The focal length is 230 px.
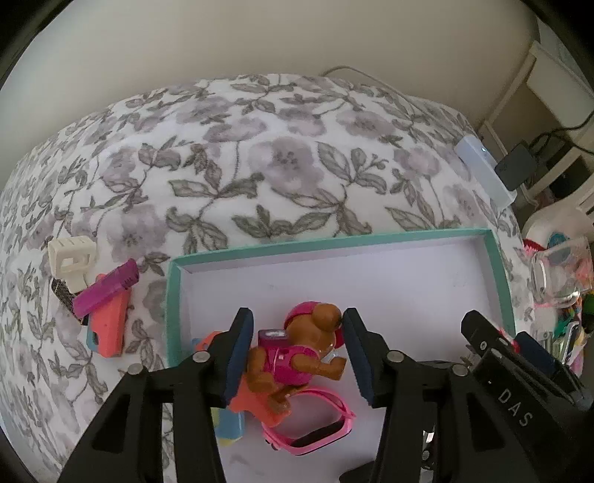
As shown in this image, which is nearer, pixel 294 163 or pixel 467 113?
pixel 294 163

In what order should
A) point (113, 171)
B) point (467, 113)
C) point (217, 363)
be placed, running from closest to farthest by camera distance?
point (217, 363)
point (113, 171)
point (467, 113)

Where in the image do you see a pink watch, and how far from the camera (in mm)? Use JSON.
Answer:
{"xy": [312, 424], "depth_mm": 133}

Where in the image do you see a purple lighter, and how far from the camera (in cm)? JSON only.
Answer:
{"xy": [105, 292], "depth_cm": 13.1}

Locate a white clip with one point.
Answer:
(72, 260)

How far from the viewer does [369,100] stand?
0.876ft

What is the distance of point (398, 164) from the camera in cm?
22.3

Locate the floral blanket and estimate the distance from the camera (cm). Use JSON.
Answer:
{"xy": [259, 167], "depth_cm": 20.7}

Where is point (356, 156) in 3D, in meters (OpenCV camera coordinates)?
(0.063, -0.104, 0.219)

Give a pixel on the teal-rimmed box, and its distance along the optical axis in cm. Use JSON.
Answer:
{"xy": [174, 297], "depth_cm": 14.1}

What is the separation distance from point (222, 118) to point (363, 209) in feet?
0.653

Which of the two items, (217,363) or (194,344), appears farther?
(194,344)

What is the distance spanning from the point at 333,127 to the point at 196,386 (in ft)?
0.885

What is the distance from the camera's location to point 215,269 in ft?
0.544

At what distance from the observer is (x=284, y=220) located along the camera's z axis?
188mm

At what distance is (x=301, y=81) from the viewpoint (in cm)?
27.1

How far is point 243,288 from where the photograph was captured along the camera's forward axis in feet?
0.546

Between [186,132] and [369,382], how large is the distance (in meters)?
0.294

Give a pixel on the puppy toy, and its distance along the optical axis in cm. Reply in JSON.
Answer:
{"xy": [297, 360], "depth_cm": 9.7}

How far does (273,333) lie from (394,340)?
108 millimetres

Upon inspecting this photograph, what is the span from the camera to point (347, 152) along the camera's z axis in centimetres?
22.0

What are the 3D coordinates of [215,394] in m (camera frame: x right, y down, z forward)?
(-0.027, 0.046, 0.063)

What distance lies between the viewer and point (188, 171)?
20.3cm
